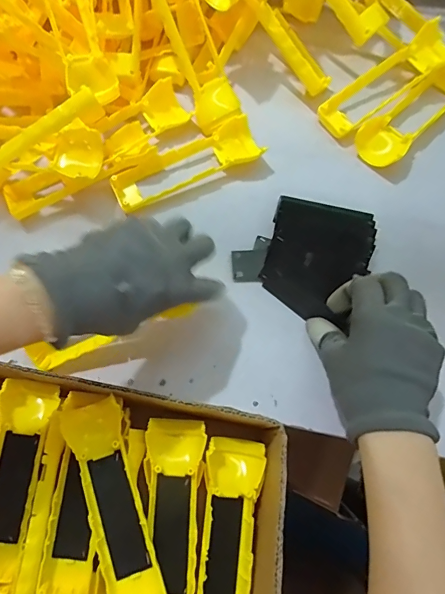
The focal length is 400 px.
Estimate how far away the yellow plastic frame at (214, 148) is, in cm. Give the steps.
Endpoints: (116, 198), (252, 135)
Actual span ≈ 15.9 cm
Apparent span = √((252 - 116)² + (198 - 135)²) = 150 px
Distance from the camera = focal length · actual span / apparent span = 400 · 15.9 / 150 = 42.4 cm
